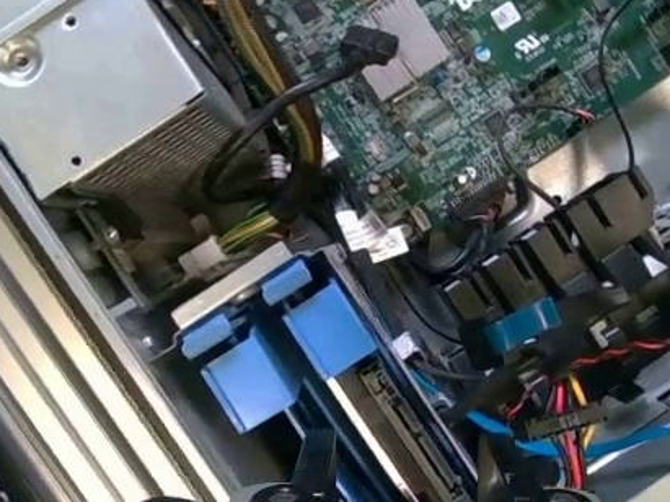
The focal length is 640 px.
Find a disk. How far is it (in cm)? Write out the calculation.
Position in the image: (400, 439)
Edge pixels: (387, 452), (425, 427)
Span in pixels = sqrt((425 - 387)**2 + (452 - 427)**2) = 45 px
Physical span ~ 1.6 cm
Depth = focal length * physical span / span in pixels = 640 * 1.6 / 45 = 22.8 cm
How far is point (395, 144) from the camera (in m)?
0.35
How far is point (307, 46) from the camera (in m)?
0.34
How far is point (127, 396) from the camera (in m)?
0.37
